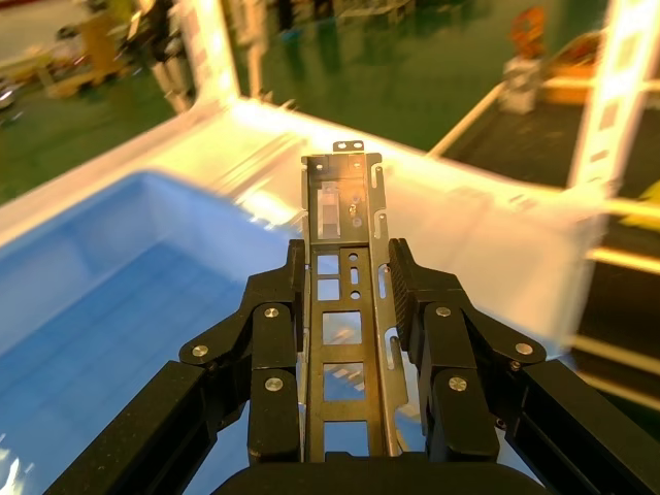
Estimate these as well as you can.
- the point at 435,172 camera range (cm): 51
- lens-to-point at 34,61 distance (cm): 392
- camera distance difference the point at 656,269 vs the point at 157,238 (cm): 39
- depth at the point at 5,284 (cm): 31
- the point at 155,343 camera range (cm): 33
- distance camera to the point at 157,234 (cm): 41
